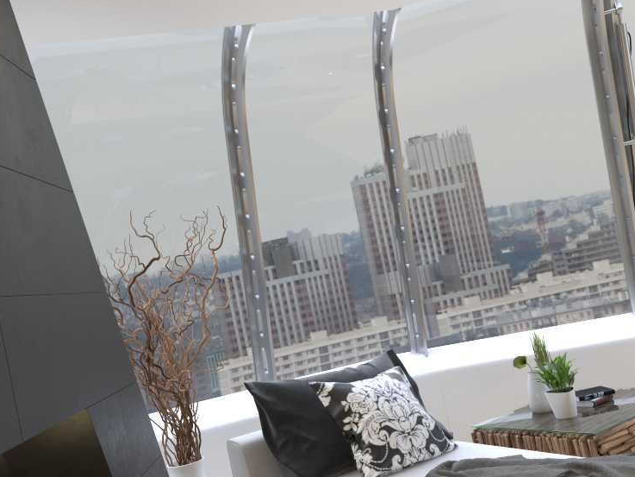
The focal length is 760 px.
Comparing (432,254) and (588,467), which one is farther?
(432,254)

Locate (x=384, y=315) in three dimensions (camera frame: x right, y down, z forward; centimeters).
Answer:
(53, 61, 606)

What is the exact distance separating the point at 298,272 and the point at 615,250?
7.77 feet

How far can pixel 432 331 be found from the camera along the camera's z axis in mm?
6162

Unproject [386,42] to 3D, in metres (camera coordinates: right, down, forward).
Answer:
(0.47, -1.33, 5.30)

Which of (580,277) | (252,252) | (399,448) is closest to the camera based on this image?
(399,448)

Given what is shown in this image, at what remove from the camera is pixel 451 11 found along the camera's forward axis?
5.34 meters

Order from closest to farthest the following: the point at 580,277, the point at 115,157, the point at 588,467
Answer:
the point at 588,467
the point at 115,157
the point at 580,277

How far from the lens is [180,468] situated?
14.2ft

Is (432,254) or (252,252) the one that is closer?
(252,252)

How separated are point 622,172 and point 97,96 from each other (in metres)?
3.59

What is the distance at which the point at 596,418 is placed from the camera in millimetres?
4136

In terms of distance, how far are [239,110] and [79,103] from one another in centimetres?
103

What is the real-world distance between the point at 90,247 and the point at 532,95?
3.54 meters

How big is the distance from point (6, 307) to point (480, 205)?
13.7 ft

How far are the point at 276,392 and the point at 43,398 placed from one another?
1784 mm

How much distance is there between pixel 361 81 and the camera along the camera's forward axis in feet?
18.5

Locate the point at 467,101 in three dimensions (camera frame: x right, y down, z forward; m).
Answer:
(1.09, -0.99, 5.65)

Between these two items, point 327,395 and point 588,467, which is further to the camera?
point 327,395

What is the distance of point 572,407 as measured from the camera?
4.27 metres

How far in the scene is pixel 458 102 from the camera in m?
5.66

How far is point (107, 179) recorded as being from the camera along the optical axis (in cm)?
510

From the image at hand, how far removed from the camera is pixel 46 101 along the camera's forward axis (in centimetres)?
483
